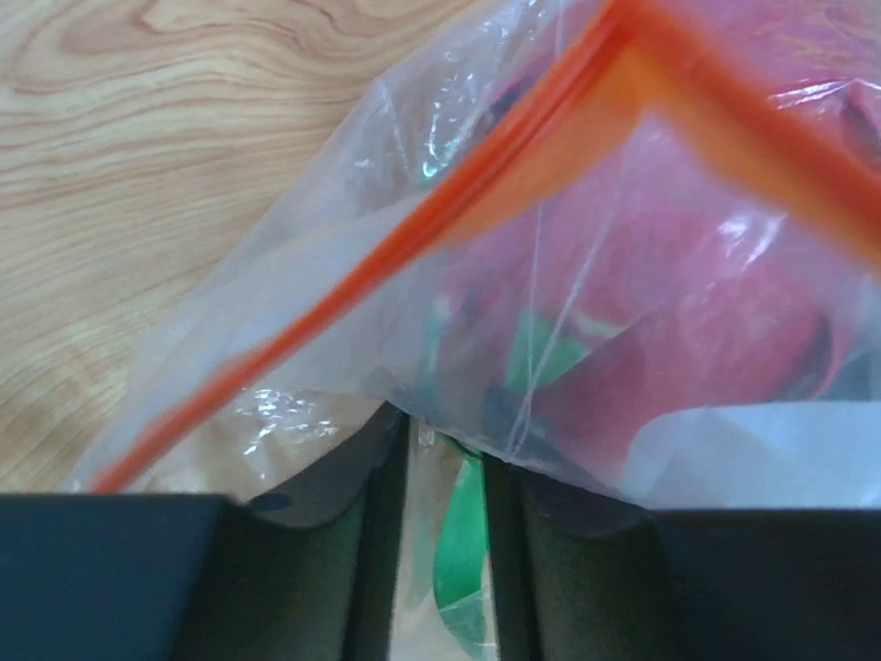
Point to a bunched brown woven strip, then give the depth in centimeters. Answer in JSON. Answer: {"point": null, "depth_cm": null}
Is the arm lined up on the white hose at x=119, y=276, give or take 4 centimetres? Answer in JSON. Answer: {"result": null}
